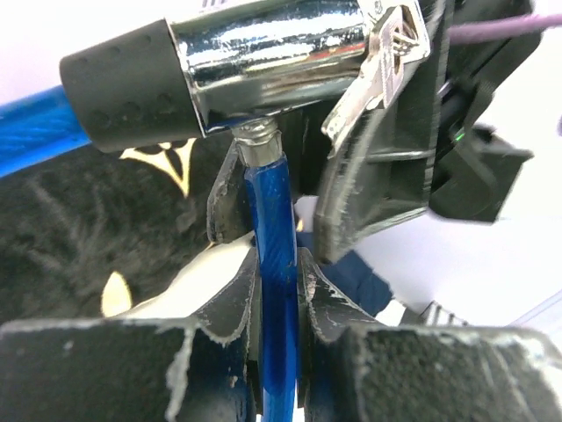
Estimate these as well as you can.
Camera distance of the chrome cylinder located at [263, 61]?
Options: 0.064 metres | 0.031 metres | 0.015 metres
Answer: 0.064 metres
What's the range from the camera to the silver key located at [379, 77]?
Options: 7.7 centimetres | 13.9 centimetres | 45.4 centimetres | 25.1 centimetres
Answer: 7.7 centimetres
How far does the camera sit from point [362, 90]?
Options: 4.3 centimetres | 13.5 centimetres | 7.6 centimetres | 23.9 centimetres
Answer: 7.6 centimetres
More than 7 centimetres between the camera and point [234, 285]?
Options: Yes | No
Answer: Yes
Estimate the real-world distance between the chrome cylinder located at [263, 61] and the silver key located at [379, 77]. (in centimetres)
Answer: 2.9 centimetres.
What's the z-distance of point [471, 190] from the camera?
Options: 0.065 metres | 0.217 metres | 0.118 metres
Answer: 0.217 metres
